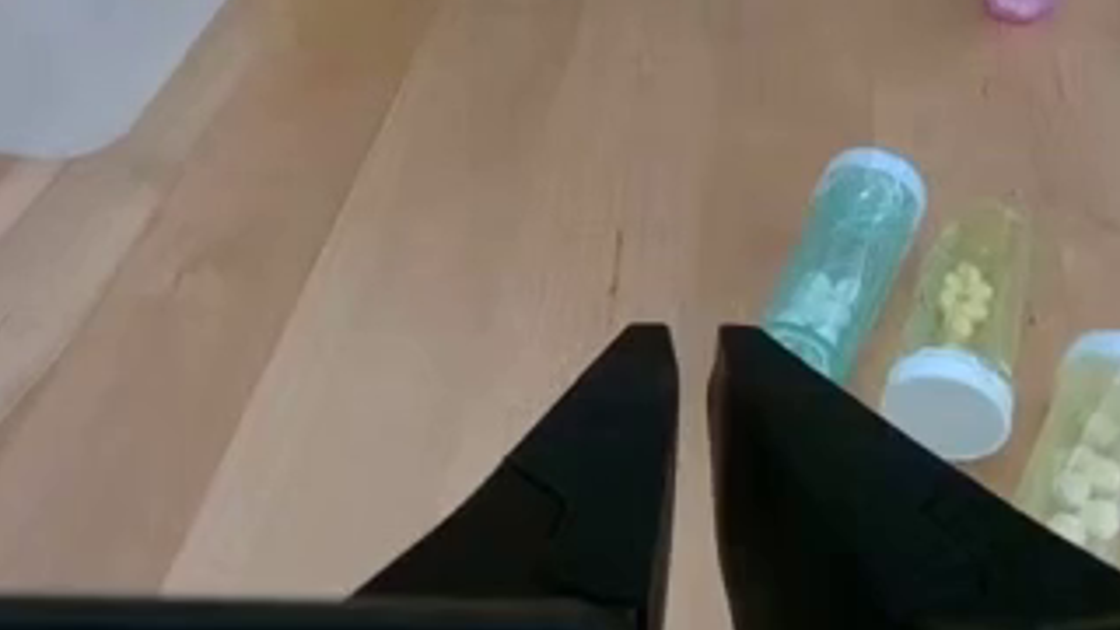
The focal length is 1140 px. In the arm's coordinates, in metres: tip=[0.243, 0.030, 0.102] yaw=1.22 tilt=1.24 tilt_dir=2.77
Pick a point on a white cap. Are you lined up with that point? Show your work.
White cap: at (946, 400)
Where the gripper would land, going straight down: below the image
Offset right in the image ≈ 0.071 m
Offset up in the image ≈ 0.085 m
Image right, in the arm's axes = (cos(yaw), sin(yaw)) = (cos(1.22), sin(1.22)) = (0.344, 0.939)
Image up, in the arm's axes = (-sin(yaw), cos(yaw)) = (-0.939, 0.344)
Move = offset right × image right + offset up × image up = 0.071 × (0.344, 0.939) + 0.085 × (-0.939, 0.344) = (-0.055, 0.096) m
Target = tip + move = (0.243, 0.030) + (-0.055, 0.096) = (0.188, 0.126) m
Length of the move = √((-0.055)² + 0.096²) = 0.111 m
Lined up (within 0.02 m)? 0.111 ≥ 0.02, so no
